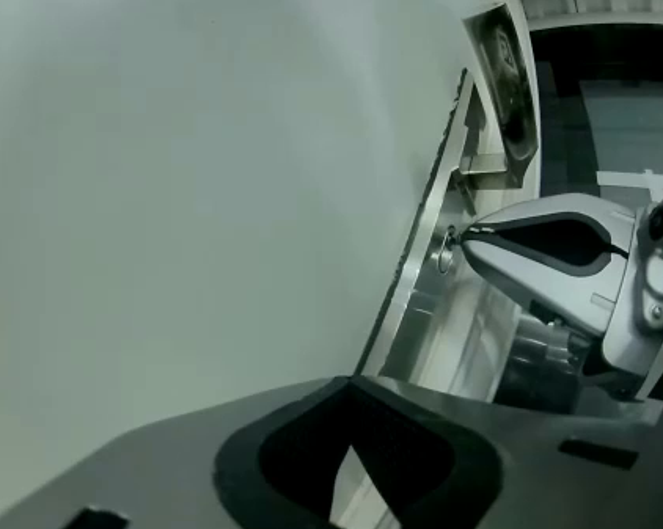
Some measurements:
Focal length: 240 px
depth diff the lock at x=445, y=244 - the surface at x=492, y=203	-0.044 m
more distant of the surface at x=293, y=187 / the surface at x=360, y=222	the surface at x=360, y=222
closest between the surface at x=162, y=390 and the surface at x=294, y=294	the surface at x=162, y=390
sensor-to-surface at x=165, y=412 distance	0.070 m
